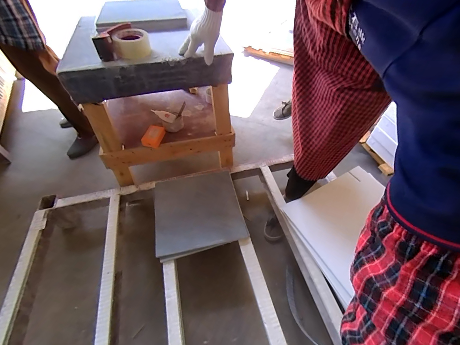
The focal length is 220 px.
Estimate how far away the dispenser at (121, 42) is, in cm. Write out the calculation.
Edges: (92, 42), (149, 42)
Real size ≈ 16.6 cm
Size in pixels = 149 - 92 = 57 px
Distance from the camera = focal length × real size / size in pixels = 220 × 16.6 / 57 = 64.1 cm
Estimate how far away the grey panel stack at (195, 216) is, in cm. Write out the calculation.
Edges: (154, 226), (238, 202)
Real size ≈ 32.4 cm
Size in pixels = √((238 - 154)² + (226 - 202)²) = 87 px
Distance from the camera = focal length × real size / size in pixels = 220 × 32.4 / 87 = 81.9 cm
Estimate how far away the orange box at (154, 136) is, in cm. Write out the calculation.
Edges: (158, 125), (147, 147)
Real size ≈ 9.3 cm
Size in pixels = √((158 - 147)² + (147 - 125)²) = 25 px
Distance from the camera = focal length × real size / size in pixels = 220 × 9.3 / 25 = 81.8 cm
